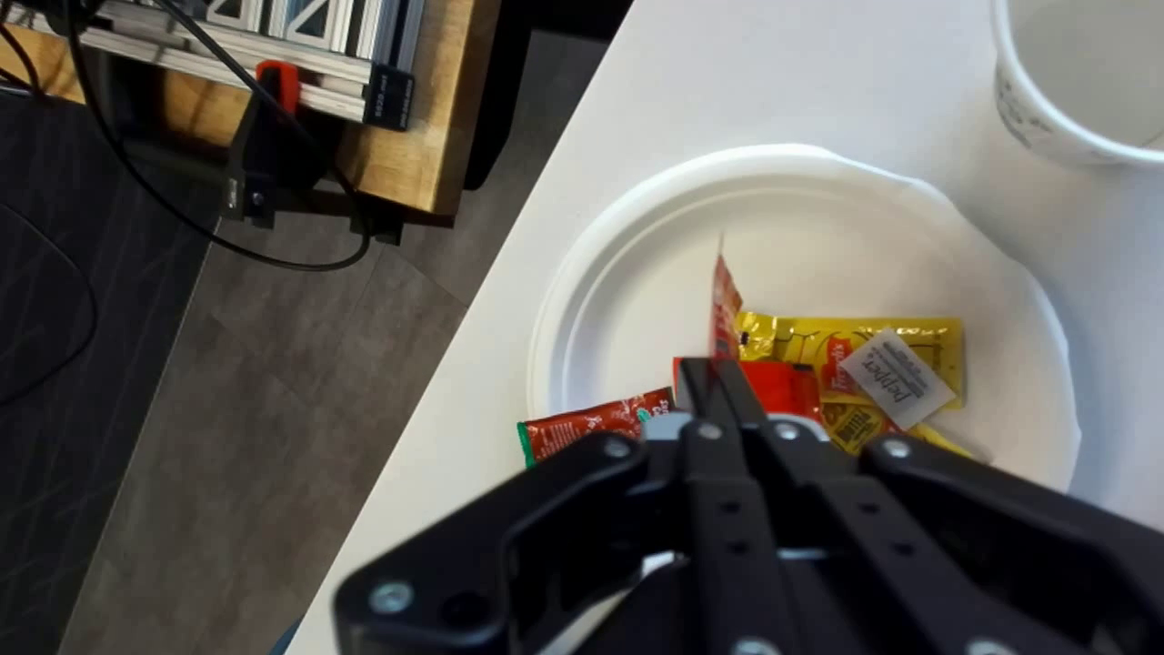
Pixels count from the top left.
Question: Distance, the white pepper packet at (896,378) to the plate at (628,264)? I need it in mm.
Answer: 124

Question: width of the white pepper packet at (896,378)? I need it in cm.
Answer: 2.5

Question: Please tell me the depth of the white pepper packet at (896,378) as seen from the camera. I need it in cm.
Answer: 27.2

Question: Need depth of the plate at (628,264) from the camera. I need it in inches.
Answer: 12.2

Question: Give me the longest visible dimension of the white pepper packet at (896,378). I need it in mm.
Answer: 39

